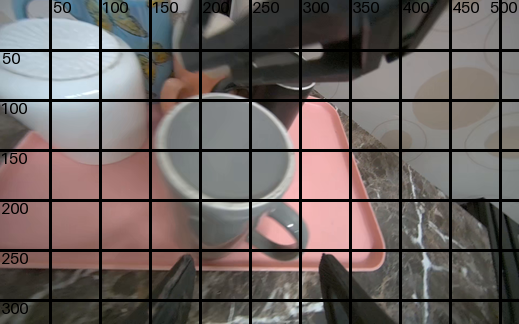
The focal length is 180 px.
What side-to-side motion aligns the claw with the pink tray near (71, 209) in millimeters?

159 millimetres to the left.

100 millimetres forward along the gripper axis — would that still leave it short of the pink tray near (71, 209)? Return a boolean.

False

